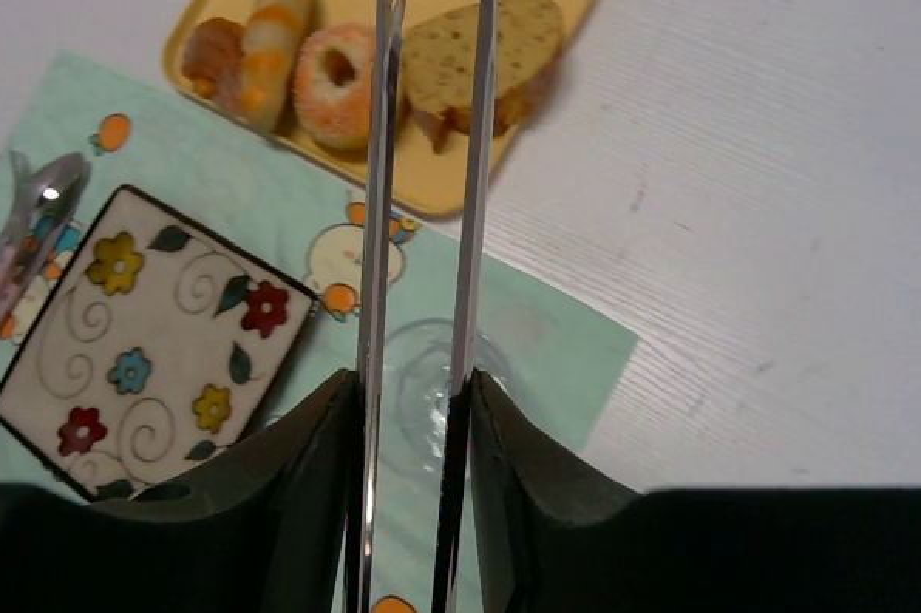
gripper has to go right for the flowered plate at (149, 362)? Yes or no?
No
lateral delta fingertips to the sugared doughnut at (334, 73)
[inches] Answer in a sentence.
The horizontal offset in the image from the tool tip to the sugared doughnut at (334, 73) is 2.8 inches to the left.
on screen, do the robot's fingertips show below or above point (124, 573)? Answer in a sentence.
In the picture, the robot's fingertips are above point (124, 573).
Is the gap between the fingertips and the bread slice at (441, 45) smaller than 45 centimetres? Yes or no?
Yes
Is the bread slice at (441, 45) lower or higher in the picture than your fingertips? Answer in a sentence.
In the picture, the bread slice at (441, 45) appears higher than the fingertips.
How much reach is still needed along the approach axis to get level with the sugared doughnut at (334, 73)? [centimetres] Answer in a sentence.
Depth-wise, along the approach, the sugared doughnut at (334, 73) lies in front of the fingers by 32.2 centimetres.
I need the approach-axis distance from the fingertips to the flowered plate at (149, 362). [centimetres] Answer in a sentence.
Along where the gripper points, the separation between its tips and the flowered plate at (149, 362) is 17.5 centimetres.
